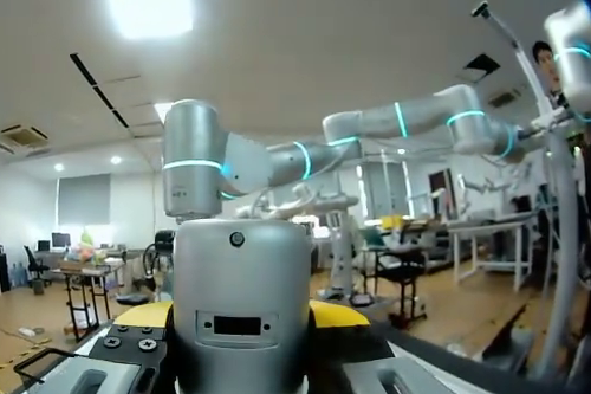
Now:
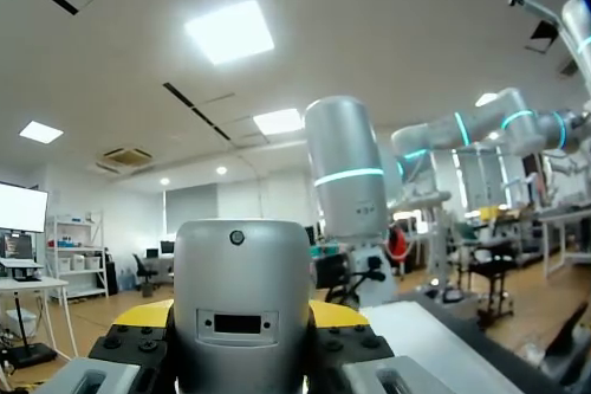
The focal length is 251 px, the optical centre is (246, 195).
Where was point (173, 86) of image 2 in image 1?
[79, 59]
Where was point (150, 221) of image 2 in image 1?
[42, 210]
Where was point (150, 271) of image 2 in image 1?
[41, 266]
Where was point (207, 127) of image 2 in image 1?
[107, 110]
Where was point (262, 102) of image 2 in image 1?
[168, 88]
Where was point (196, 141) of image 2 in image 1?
[95, 125]
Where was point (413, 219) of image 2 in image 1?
[310, 224]
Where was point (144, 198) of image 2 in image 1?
[38, 184]
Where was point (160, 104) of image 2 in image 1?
[63, 78]
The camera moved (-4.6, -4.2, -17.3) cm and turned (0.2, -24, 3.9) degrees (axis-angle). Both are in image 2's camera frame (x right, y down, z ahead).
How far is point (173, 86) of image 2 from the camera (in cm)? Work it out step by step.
Match in image 1: (79, 59)
Lens distortion: too large to triangulate
Depth by eye ~ 245.2 cm
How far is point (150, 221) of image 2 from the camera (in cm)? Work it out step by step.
Match in image 1: (42, 210)
Lens distortion: too large to triangulate
Depth by eye ~ 575.2 cm
